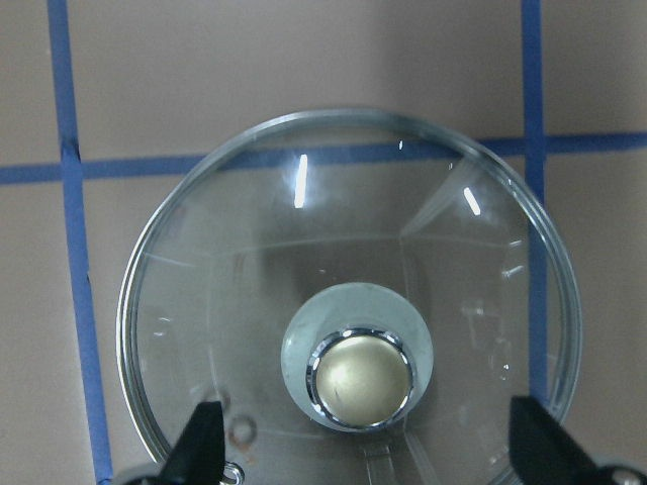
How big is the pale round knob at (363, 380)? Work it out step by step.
Real size: about 3.8 cm
Edge pixels: (317, 394), (409, 367)
Size in pixels = sqrt((409 - 317)^2 + (394 - 367)^2) = 96 px
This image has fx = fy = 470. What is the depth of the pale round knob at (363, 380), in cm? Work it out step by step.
Distance = focal length * real size / size in pixels = 470 * 3.8 / 96 = 18.6 cm
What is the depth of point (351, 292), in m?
0.208
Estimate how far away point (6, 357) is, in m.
0.248
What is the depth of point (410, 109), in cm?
24.0
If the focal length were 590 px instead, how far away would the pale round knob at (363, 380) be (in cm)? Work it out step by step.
Distance = focal length * real size / size in pixels = 590 * 3.8 / 96 = 23.4 cm
